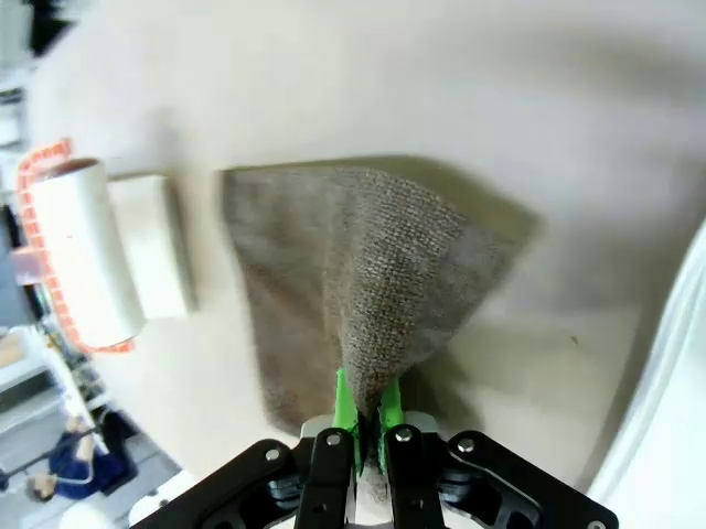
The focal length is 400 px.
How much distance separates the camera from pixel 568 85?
10.5 cm

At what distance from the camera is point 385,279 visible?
0.410ft

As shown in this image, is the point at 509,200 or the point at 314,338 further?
the point at 314,338

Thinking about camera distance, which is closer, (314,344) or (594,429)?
(594,429)

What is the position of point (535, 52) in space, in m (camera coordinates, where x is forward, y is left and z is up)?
(0.107, -0.058, 0.070)

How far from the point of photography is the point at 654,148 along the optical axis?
0.313 ft

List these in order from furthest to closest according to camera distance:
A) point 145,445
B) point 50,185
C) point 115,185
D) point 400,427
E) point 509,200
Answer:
point 145,445 → point 115,185 → point 50,185 → point 509,200 → point 400,427

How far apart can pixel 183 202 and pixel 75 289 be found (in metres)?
0.092

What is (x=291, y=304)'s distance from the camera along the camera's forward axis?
201 millimetres

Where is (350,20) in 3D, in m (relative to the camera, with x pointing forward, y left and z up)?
(0.138, 0.001, 0.100)

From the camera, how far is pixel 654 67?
8.6 cm

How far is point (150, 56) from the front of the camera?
221mm

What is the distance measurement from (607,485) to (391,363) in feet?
0.354

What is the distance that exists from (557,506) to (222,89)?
0.738ft

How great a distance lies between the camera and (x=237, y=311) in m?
0.255

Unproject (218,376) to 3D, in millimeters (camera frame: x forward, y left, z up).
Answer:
(309, 109, -85)

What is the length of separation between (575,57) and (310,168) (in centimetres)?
11.7

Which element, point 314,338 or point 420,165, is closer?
point 420,165

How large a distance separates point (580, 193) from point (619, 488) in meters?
0.131

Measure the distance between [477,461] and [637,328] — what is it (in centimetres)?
7.9

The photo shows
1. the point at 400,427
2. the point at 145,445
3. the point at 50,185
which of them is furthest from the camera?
the point at 145,445

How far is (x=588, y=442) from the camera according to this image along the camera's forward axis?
0.457 ft

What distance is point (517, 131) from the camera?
12.1 cm
